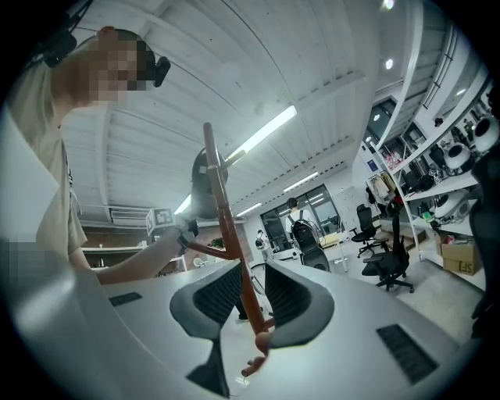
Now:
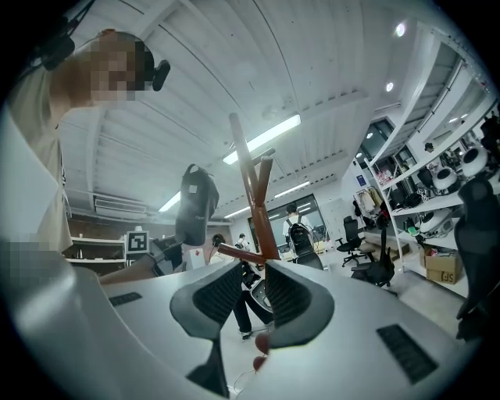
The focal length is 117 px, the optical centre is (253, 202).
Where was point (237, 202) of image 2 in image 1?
[248, 200]
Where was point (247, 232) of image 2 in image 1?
[262, 228]
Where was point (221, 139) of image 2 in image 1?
[221, 141]
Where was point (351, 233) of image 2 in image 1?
[364, 223]
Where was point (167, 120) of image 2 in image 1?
[167, 131]
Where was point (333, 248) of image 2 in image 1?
[349, 238]
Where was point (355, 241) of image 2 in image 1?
[370, 230]
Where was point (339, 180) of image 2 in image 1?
[349, 167]
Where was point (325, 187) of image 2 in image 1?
[336, 176]
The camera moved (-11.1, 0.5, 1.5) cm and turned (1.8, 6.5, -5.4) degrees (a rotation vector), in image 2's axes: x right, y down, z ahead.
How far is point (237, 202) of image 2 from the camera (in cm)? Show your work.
In image 1: (248, 200)
Lens distortion: small
Without the rotation = (248, 200) rotated by (-1.8, -6.5, 5.4) degrees = (235, 203)
Parallax in x = 235 - 237 = -2 px, too small to triangulate
Depth ≈ 432.6 cm
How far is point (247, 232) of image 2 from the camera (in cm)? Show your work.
In image 1: (262, 228)
Lens distortion: small
Without the rotation = (262, 228) rotated by (-1.8, -6.5, 5.4) degrees = (246, 232)
Parallax in x = 246 - 247 = -1 px, too small to triangulate
Depth ≈ 487.3 cm
